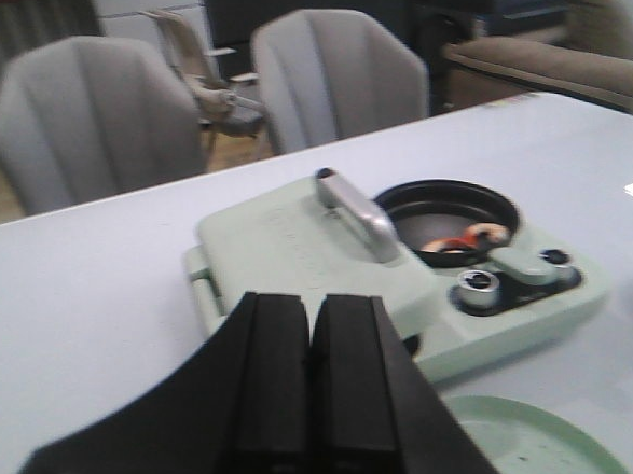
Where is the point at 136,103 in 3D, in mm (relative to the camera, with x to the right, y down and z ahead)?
(-474, -350, 1380)

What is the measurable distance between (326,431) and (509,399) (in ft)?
1.439

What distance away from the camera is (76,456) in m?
0.063

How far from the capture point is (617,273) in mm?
598

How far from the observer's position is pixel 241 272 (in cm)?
48.0

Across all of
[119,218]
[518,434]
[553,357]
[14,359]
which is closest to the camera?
[518,434]

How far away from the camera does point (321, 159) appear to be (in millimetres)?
957

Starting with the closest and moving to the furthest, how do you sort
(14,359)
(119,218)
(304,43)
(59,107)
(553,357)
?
(553,357), (14,359), (119,218), (59,107), (304,43)

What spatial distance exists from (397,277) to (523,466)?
0.544 feet

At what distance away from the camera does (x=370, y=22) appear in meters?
1.447

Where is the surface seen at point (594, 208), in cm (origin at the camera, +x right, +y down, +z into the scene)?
(37.5, -3.9, 71.9)

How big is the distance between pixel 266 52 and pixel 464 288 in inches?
41.64

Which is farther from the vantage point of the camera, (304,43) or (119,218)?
(304,43)

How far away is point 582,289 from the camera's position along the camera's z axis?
0.489m

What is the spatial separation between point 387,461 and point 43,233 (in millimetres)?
845

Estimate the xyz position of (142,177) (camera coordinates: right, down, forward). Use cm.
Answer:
(-48.1, -16.6, 146.2)

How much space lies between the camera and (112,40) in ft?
4.391

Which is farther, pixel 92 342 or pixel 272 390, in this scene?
pixel 92 342

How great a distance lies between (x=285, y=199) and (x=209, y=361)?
1.594 feet

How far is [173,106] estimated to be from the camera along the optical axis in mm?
1346

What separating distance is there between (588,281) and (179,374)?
0.496 m

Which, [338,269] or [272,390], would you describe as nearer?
[272,390]

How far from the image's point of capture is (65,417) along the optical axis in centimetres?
49.3
